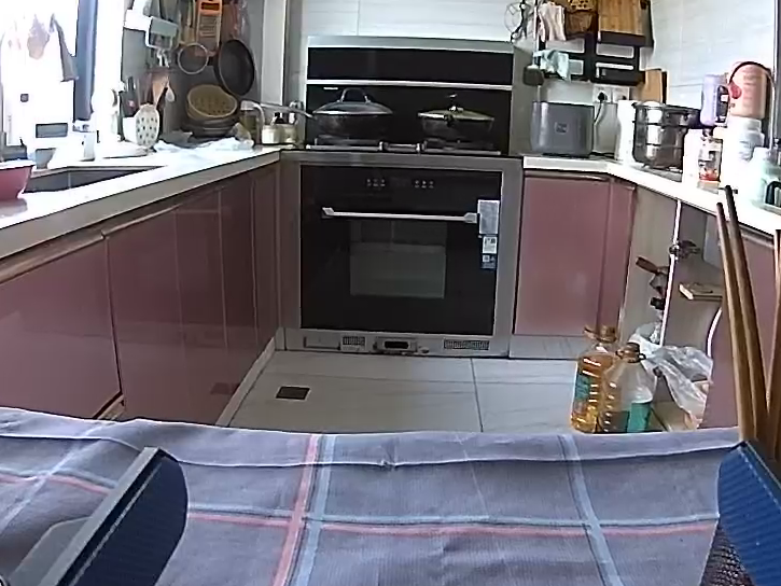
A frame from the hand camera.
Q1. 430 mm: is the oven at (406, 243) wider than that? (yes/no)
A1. yes

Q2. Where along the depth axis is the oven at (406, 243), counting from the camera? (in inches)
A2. Its depth is about 97.1 in.

